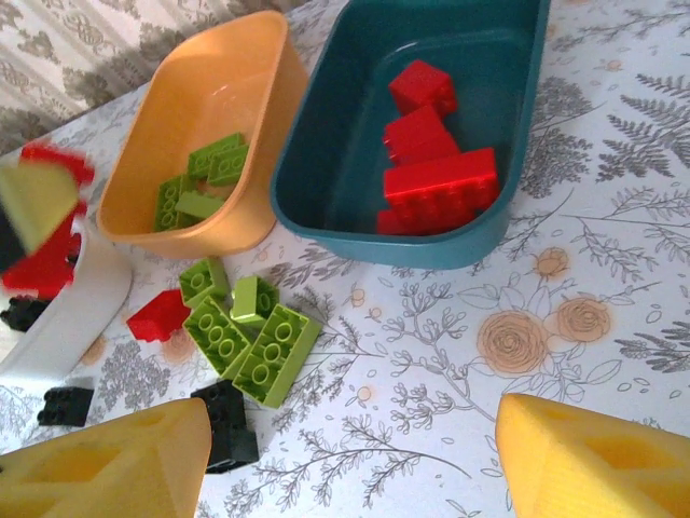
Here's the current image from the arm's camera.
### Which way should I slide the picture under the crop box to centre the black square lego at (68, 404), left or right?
right

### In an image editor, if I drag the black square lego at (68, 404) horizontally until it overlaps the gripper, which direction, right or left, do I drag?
right

